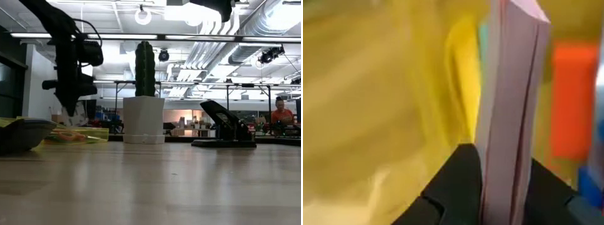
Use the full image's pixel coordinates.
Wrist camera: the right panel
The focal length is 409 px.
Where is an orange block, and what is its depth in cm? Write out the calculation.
Pixel: (575, 100)
Edges: (570, 160), (575, 41)
Span in the image = sqrt((575 - 570)**2 + (160 - 41)**2) = 119 px
Real span ~ 5.2 cm
Distance from the camera = focal length * real span / span in the image = 409 * 5.2 / 119 = 17.9 cm
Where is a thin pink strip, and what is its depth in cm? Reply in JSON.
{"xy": [510, 103], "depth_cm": 7.0}
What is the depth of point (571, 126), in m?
0.176
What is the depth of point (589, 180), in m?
0.171
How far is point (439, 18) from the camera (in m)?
0.193
